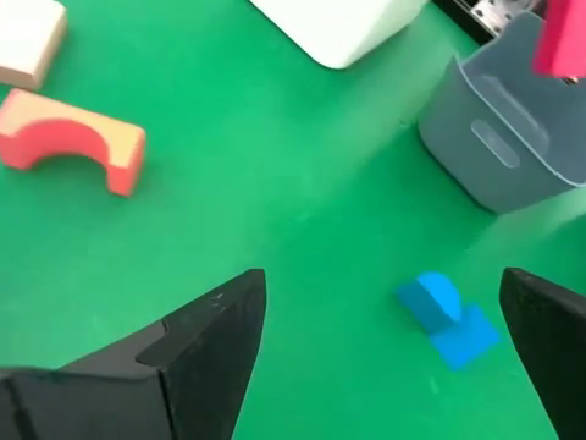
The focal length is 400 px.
**Question:** Quick one, camera's view: which side of the small notched red plastic block at [39, 128] is farther from the gripper, right or left?
**Answer:** left

**Question:** During a left-to-right gripper sweep in the camera's view, is the small notched red plastic block at [39, 128] reached before or after the gripper's present spot?
**Answer:** before

